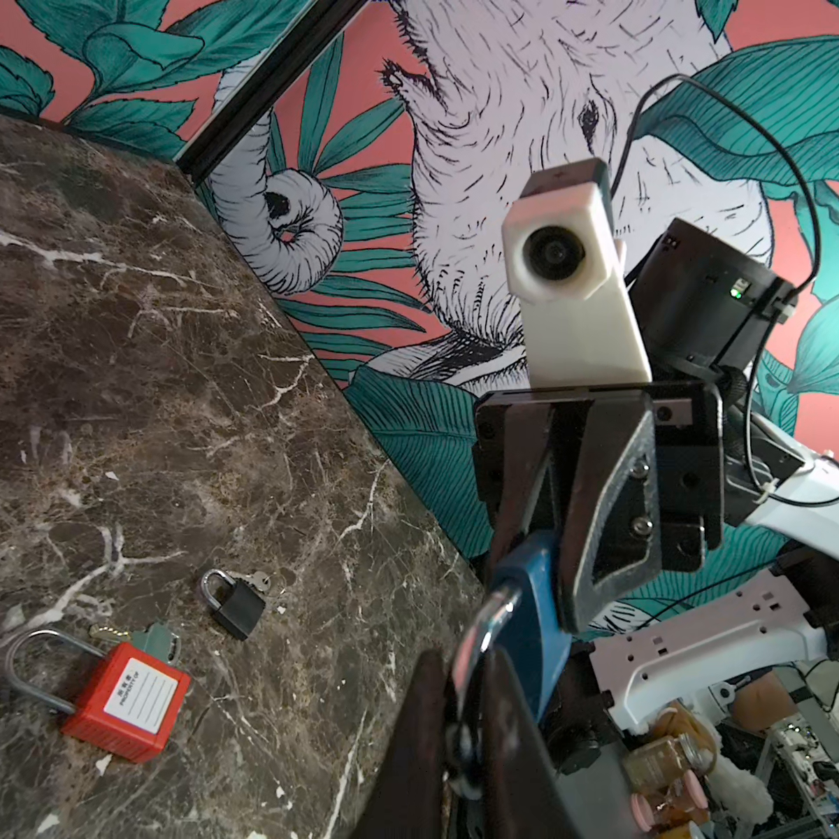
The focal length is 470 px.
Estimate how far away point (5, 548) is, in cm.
25.7
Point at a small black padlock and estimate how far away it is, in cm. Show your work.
Location: (238, 613)
Edges: (202, 575), (256, 624)
Size in the image = √((256 - 202)² + (624 - 575)²) = 73 px
True size ≈ 5.1 cm
Depth = focal length × true size / size in the image = 470 × 5.1 / 73 = 32.8 cm
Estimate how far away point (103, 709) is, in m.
0.236
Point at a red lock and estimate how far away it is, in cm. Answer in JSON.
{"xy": [122, 718], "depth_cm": 24.1}
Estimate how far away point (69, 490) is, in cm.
30.0
